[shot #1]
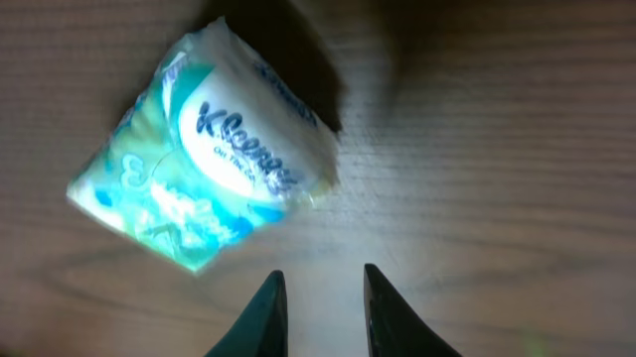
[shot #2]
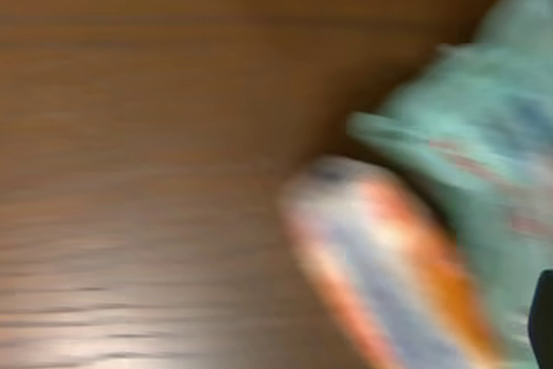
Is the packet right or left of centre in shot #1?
Left.

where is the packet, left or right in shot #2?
Right.

